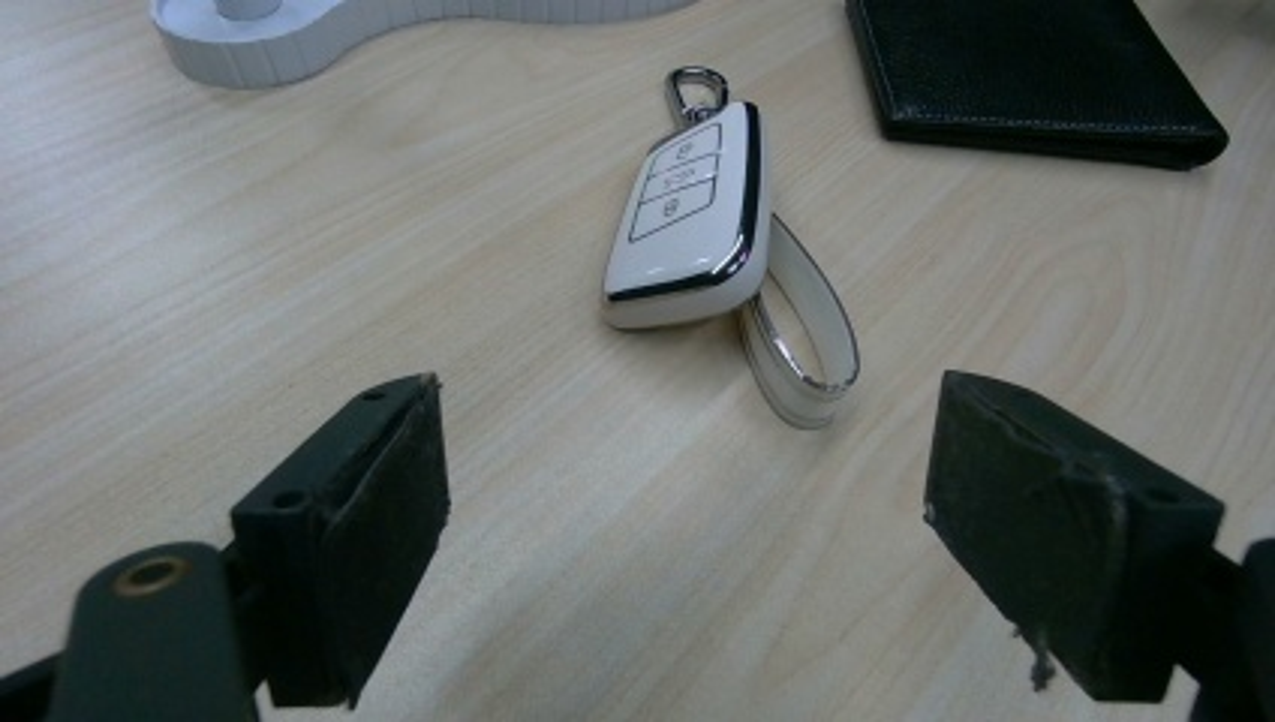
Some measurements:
Scanning the image like a line of English text, which would you come to first, the black leather wallet or the fob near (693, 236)?
Options: the black leather wallet | the fob
Answer: the fob
Which of the silver carabiner or the fob has the larger y coordinate if y increases upward in the image?
Options: the fob | the silver carabiner
Answer: the silver carabiner
If the wrist camera rolled 180 degrees about its lens axis, on which side of the silver carabiner would the black leather wallet appear, left or right?
Options: left | right
Answer: left
If a depth cutoff kept only the closer of the fob and the black leather wallet, would the fob be kept?
Options: no | yes
Answer: yes
Which is nearer to bumping into the top border of the picture: the fob or the black leather wallet?
Options: the fob | the black leather wallet
Answer: the black leather wallet
